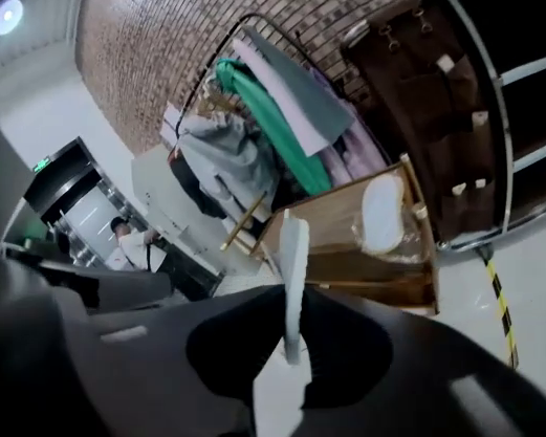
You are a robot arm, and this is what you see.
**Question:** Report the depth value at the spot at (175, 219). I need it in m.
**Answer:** The depth is 1.614 m.

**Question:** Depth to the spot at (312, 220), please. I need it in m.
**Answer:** Somewhere near 0.555 m.

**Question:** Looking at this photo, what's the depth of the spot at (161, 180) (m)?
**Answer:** Somewhere near 1.485 m.

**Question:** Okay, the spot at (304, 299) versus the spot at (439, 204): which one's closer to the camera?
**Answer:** the spot at (304, 299)

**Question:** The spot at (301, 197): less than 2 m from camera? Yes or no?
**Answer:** Yes

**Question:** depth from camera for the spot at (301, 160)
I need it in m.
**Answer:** The spot at (301, 160) sits about 0.572 m away.

